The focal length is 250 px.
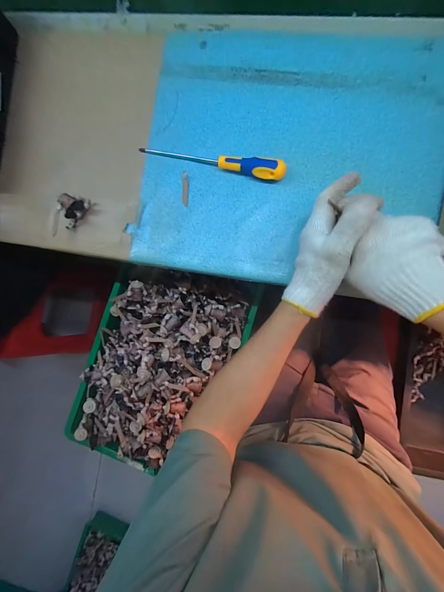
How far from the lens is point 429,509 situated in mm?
1005

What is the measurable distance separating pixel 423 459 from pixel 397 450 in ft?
0.91

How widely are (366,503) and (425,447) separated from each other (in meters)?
0.55

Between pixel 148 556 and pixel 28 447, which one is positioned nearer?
pixel 148 556

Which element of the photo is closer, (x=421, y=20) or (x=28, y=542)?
(x=421, y=20)

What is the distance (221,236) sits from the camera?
41.7 cm

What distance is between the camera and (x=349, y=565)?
7.46 inches

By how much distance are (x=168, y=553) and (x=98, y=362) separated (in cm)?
49.0

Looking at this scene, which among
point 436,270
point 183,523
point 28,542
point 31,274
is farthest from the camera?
point 28,542

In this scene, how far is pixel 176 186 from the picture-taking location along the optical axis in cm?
42.8

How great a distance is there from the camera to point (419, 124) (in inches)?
14.53

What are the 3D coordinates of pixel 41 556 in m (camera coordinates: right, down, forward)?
(-0.806, 1.166, 1.150)

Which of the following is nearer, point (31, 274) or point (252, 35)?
point (252, 35)

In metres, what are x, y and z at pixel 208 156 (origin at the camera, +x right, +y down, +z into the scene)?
(-0.024, -0.239, 0.421)

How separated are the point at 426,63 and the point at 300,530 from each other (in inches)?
25.00

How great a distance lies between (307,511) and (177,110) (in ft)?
1.93

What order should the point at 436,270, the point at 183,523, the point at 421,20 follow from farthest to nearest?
the point at 421,20 → the point at 436,270 → the point at 183,523

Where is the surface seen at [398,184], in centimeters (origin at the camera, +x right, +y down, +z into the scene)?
(27.2, -17.3, 37.2)

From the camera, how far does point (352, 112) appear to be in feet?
1.26

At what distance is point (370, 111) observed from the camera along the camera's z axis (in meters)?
0.38

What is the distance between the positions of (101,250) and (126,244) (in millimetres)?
70

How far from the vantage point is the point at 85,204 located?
0.44 m

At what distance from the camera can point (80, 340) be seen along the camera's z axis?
1288mm
